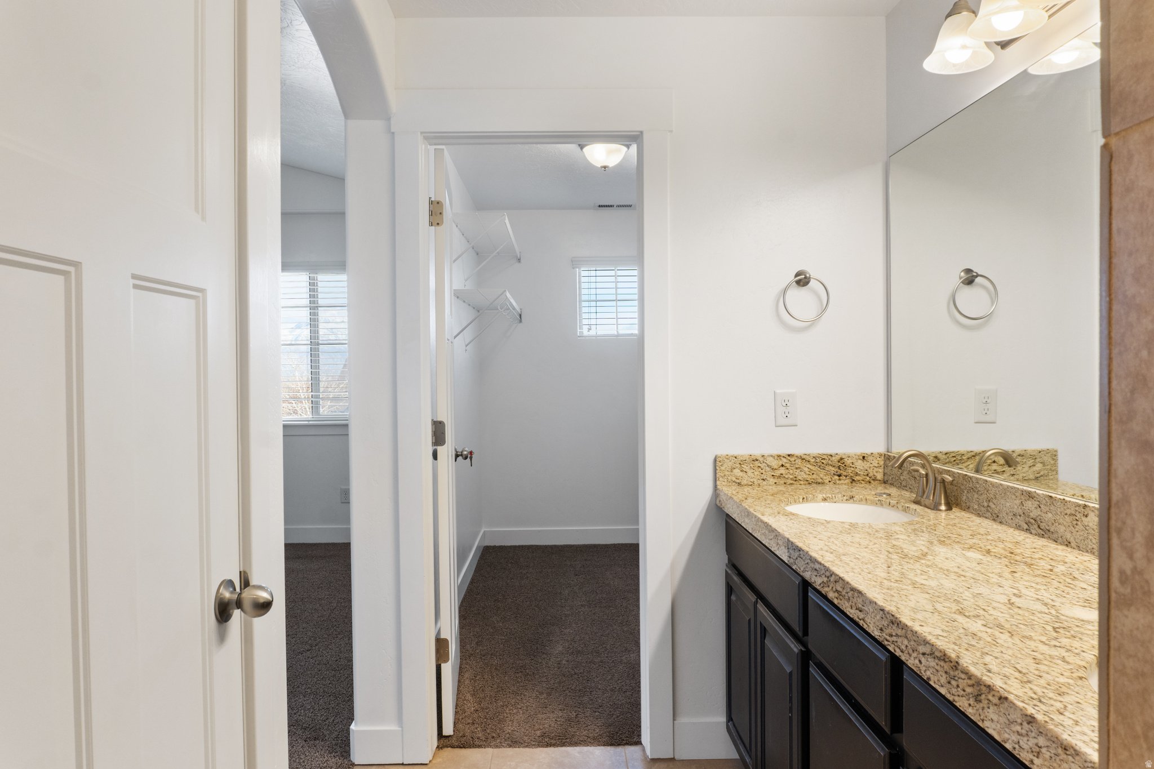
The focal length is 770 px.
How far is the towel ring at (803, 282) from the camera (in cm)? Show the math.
Opposite edges: (804, 269), (804, 322)
Actual size ≈ 17.5 cm
Size in pixels = 322 − 269 = 53 px
Distance = focal length × actual size / size in pixels = 770 × 17.5 / 53 = 254.2 cm
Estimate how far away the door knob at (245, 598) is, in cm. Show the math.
Opposite edges: (215, 597), (273, 597)
Actual size ≈ 9.2 cm
Size in pixels = 273 − 215 = 58 px
Distance = focal length × actual size / size in pixels = 770 × 9.2 / 58 = 122.1 cm
